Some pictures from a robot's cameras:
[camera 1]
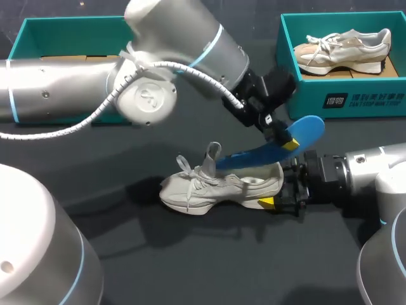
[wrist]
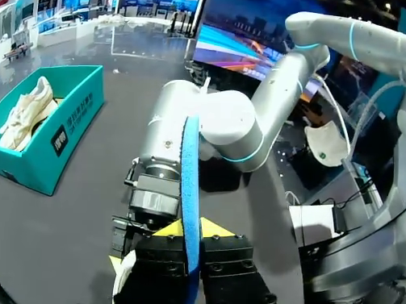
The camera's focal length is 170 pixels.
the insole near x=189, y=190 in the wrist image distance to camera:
8cm.
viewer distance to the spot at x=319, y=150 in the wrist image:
162cm.
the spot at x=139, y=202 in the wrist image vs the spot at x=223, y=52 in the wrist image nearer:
The spot at x=139, y=202 in the wrist image.
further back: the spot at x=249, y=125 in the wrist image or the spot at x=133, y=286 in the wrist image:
The spot at x=249, y=125 in the wrist image.
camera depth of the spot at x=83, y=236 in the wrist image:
24cm.
